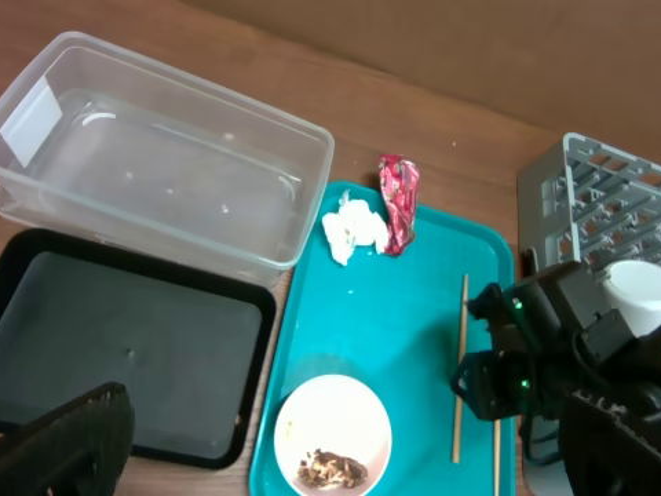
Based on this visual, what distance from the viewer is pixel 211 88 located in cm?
50.5

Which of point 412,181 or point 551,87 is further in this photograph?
point 551,87

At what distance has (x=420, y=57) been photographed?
699 mm

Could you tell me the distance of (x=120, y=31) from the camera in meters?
0.623

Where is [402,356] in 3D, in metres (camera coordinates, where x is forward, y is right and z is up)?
(0.545, 0.089, -0.132)

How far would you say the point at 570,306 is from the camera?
344 mm

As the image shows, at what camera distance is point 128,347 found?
1.534 feet

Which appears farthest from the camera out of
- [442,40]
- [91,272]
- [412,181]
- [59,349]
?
[442,40]

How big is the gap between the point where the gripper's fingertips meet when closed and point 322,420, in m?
0.411

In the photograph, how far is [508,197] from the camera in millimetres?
703

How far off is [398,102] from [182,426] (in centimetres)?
55.4

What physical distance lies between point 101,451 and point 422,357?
0.502 meters

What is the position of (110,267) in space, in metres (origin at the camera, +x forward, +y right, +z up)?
(0.493, -0.237, -0.022)

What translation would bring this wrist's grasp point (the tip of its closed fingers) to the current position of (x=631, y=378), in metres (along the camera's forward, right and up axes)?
(0.212, 0.212, -0.059)

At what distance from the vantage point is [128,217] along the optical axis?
1.384ft

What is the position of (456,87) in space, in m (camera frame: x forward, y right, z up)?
(0.741, 0.212, 0.269)

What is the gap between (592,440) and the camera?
0.082 metres

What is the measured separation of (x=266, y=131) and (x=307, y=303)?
21.2cm

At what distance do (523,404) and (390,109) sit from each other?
0.478m

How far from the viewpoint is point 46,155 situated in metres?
0.514

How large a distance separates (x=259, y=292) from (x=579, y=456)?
43.6 cm

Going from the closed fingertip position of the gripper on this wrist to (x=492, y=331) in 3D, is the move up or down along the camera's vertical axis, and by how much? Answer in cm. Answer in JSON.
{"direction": "down", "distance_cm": 5.2}

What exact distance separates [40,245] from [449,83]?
625 millimetres

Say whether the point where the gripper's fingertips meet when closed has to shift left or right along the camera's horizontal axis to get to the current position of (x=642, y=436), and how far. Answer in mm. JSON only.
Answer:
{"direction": "right", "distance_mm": 48}

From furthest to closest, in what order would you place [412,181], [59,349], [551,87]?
1. [551,87]
2. [412,181]
3. [59,349]

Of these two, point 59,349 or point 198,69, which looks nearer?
point 59,349
